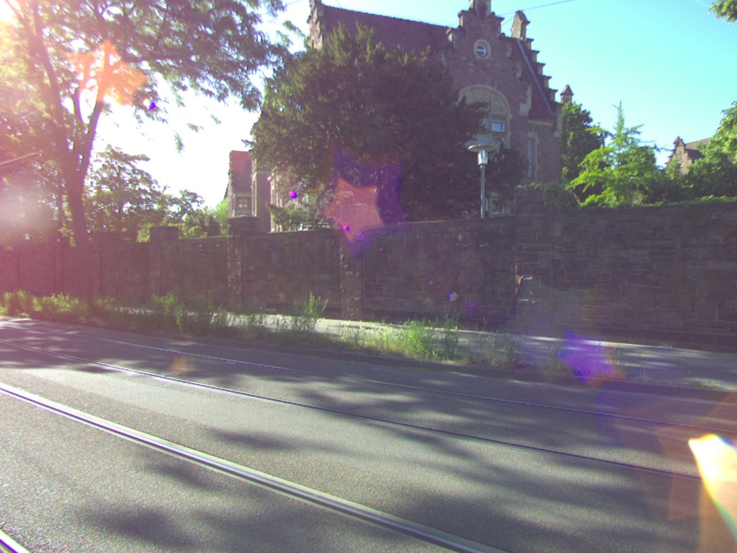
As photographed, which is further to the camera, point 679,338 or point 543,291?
point 543,291

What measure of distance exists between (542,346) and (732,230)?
3395 mm

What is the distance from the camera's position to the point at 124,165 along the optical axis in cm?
4635

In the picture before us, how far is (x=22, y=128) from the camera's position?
1423 inches

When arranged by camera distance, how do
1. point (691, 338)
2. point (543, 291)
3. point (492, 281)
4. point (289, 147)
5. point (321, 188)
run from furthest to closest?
point (321, 188) → point (289, 147) → point (492, 281) → point (543, 291) → point (691, 338)

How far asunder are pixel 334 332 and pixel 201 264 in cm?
816

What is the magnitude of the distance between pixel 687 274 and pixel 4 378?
405 inches

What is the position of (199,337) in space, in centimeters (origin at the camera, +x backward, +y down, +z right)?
(-1168, 123, -352)

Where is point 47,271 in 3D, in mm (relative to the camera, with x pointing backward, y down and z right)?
(-26385, -264, -14902)

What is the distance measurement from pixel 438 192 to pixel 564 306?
8.83 meters

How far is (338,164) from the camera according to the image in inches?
720

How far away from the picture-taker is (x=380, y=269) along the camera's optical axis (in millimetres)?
12916

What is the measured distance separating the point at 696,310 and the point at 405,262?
19.6 ft

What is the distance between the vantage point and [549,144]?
36.9 m

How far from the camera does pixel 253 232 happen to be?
1671 cm

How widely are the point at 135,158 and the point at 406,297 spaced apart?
39.9 m

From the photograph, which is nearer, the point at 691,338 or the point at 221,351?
the point at 691,338

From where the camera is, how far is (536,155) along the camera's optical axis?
120 feet

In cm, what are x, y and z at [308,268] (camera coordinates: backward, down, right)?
(-1460, -22, -157)

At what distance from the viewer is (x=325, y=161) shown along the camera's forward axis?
2048cm

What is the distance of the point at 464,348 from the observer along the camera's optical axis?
29.8 feet

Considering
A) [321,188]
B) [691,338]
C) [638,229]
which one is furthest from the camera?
[321,188]
